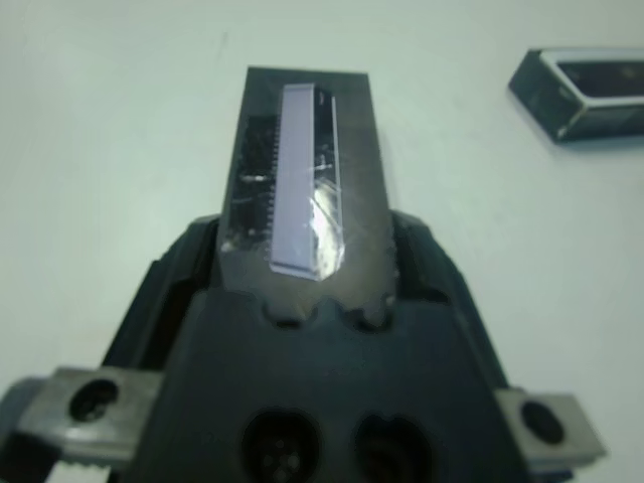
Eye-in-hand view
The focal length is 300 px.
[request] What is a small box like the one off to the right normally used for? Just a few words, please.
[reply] Holding or packaging small items
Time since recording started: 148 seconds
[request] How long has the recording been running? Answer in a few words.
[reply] 148 seconds
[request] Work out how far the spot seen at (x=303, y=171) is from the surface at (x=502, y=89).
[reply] They're about 183 millimetres apart.
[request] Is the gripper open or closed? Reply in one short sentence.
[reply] The gripper is closed around a dark box.
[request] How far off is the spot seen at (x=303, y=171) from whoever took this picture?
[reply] Its depth is about 106 millimetres.
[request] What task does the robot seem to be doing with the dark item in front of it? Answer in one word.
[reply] Grasping
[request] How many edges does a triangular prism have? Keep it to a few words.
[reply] Nine edges
